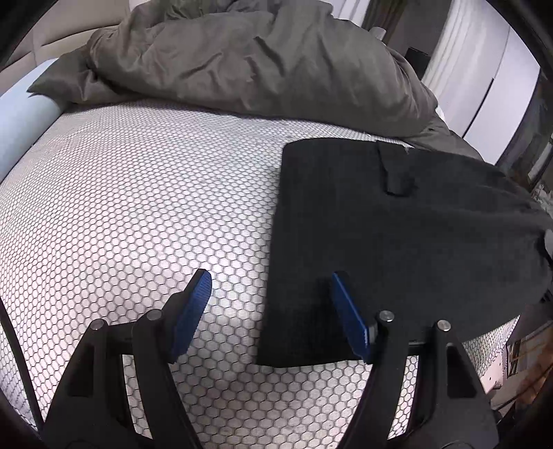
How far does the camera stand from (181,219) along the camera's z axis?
0.224 m

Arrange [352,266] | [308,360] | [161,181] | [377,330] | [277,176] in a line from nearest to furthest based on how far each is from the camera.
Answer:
[377,330], [308,360], [352,266], [161,181], [277,176]

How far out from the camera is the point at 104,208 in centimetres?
20.4

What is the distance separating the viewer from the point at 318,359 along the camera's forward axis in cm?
13.3

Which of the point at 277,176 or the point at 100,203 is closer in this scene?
the point at 100,203

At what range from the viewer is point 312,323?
0.487ft

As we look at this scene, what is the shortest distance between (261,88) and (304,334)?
428 millimetres

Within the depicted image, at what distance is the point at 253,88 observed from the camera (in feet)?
1.235

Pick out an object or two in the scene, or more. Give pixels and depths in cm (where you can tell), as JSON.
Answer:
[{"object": "light blue pillow", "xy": [24, 121]}, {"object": "pants", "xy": [380, 225]}, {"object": "crumpled grey duvet", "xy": [241, 58], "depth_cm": 35.9}]

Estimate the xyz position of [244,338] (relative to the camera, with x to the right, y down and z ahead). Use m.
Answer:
(-0.024, 0.101, 0.164)

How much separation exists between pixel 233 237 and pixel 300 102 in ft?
1.093

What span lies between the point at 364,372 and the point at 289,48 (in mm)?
553

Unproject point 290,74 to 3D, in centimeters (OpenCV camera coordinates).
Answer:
(3.7, -30.3, 36.3)

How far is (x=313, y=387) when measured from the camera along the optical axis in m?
0.145

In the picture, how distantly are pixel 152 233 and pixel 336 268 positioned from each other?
0.613 ft

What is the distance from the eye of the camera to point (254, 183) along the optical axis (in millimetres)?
289

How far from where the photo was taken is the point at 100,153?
259mm

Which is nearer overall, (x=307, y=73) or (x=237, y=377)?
(x=237, y=377)
